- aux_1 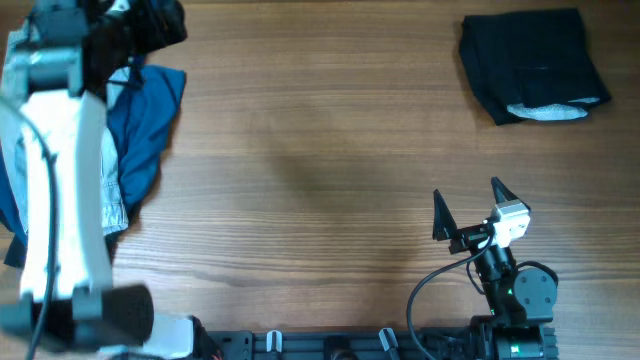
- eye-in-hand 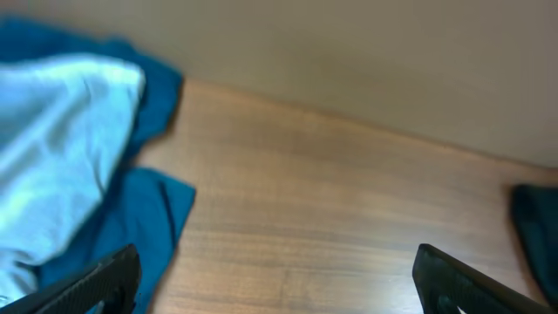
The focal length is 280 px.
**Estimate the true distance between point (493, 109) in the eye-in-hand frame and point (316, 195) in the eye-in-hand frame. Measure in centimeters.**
32.6 cm

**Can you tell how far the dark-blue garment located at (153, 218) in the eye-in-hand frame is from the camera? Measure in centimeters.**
38.0 cm

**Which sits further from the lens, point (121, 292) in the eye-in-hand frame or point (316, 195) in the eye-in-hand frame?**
Point (316, 195) in the eye-in-hand frame

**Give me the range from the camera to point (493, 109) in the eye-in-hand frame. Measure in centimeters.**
46.2 cm

